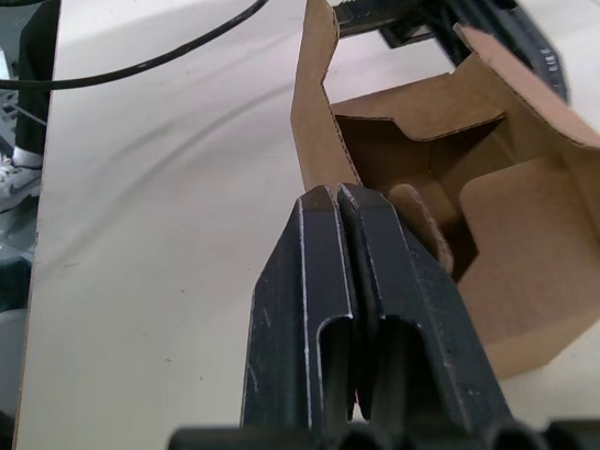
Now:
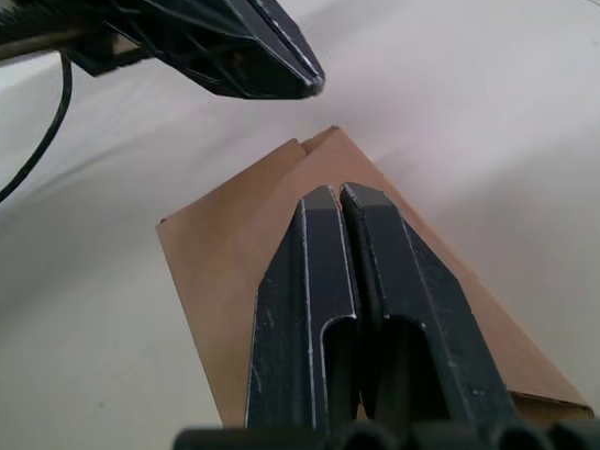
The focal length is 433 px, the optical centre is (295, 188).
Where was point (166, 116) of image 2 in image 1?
[236, 63]
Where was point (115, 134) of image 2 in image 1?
[187, 73]
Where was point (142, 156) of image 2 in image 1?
[214, 94]
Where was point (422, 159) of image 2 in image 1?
hidden
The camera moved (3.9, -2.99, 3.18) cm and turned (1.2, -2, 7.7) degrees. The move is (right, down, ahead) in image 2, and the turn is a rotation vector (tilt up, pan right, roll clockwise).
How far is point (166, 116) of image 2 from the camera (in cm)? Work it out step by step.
In image 1: (236, 63)
Lens distortion: small
Corrected for the turn = (236, 63) rotated by (-1.2, 2, -7.7) degrees = (236, 81)
Disparity in x = 236 - 166 = 70 px
Pixels from centre = 236 - 295 = -59 px
Depth = (focal length · move right - pixels from centre · move ahead) / disparity = (433 · 3.9 - (-59) · 3.18) / 70 = (1688.7 - (-187.62)) / 70 = 1876.32 / 70 = 26.8 cm
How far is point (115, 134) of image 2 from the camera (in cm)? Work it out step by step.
In image 1: (187, 73)
Lens distortion: small
Corrected for the turn = (187, 73) rotated by (-1.2, 2, -7.7) degrees = (190, 98)
Disparity in x = 190 - 115 = 75 px
Pixels from centre = 190 - 295 = -105 px
Depth = (focal length · move right - pixels from centre · move ahead) / disparity = (433 · 3.9 - (-105) · 3.18) / 75 = (1688.7 - (-333.9)) / 75 = 2022.6 / 75 = 27.0 cm
